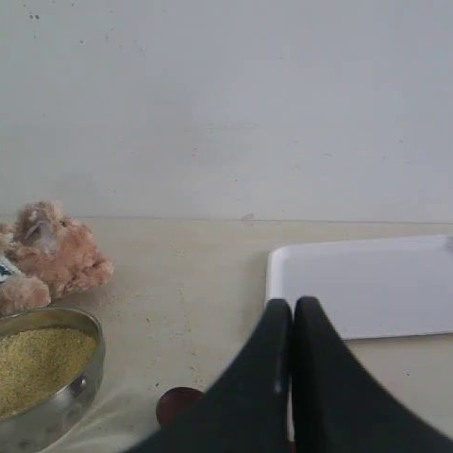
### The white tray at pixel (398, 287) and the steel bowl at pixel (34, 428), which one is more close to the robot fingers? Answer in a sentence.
When the white tray and the steel bowl are compared by distance to the fingertips, the closer is the steel bowl.

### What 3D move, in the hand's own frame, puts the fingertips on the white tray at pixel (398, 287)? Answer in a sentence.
Move the gripper 123 mm to the right, 200 mm down and 365 mm forward.

